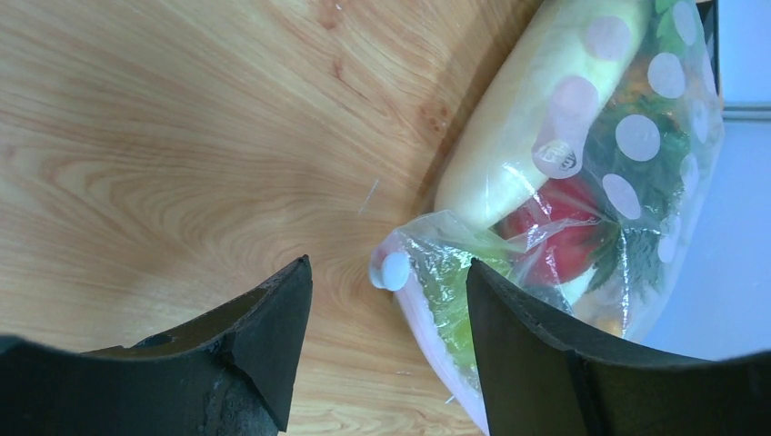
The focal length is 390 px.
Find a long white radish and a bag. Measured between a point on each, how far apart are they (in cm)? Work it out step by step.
Long white radish: pixel (550, 91), depth ≈ 20.8 cm
Bag: pixel (571, 188), depth ≈ 20.1 cm
Offset in the image plane ≈ 5.3 cm
Depth offset = 20.8 - 20.1 = 0.7 cm
Total distance = √(offset in the image plane² + depth offset²) = √(5.3² + 0.7²) = 5.3 cm
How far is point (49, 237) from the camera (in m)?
0.127
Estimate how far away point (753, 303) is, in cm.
67.2
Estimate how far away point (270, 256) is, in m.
0.181
